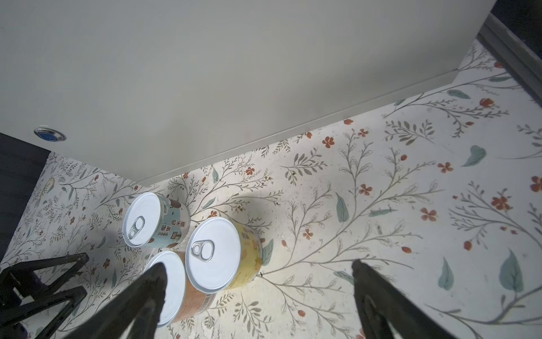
[request] distance camera the yellow can seen at (x=213, y=253)
[reply] 21.8 centimetres
[request] Figure out whether the orange can seen at (x=173, y=281) or the blue-grey can seen at (x=146, y=219) is nearer the camera.
[reply] The orange can
[request] Which one is more in the foreground, the point at (x=162, y=126) or the point at (x=95, y=73)?
[reply] The point at (x=95, y=73)
[request] Tell me how far it is between the blue-grey can seen at (x=146, y=219) and the point at (x=162, y=126).
[reply] 13.2 centimetres
[request] Checking: how far is the point at (x=166, y=116) from my camera right now?
[reply] 24.0 centimetres
[request] Distance of the point at (x=461, y=319) from the lens?
[reply] 16.5 centimetres
[request] Find the distance between the point at (x=432, y=260) and the camera.
[reply] 18.6 centimetres
[request] what's the real distance the yellow can seen at (x=213, y=253) to the orange can seen at (x=173, y=281)
[reply] 6.0 centimetres
